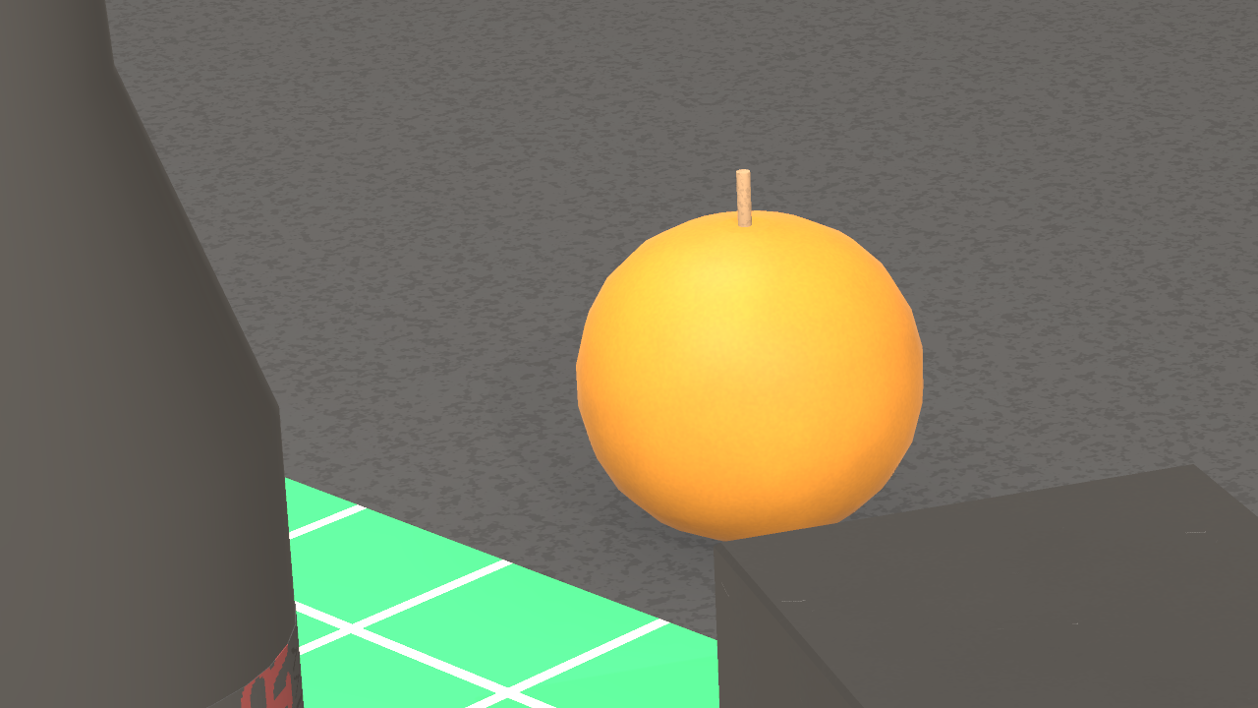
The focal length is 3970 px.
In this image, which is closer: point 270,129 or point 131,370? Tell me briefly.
point 131,370
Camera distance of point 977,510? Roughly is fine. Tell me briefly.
542 mm.
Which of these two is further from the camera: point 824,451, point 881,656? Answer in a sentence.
Point 824,451 is the more distant one.
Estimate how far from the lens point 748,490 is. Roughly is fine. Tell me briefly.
Looks like 700 mm.
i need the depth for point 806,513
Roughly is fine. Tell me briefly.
707 mm, roughly.
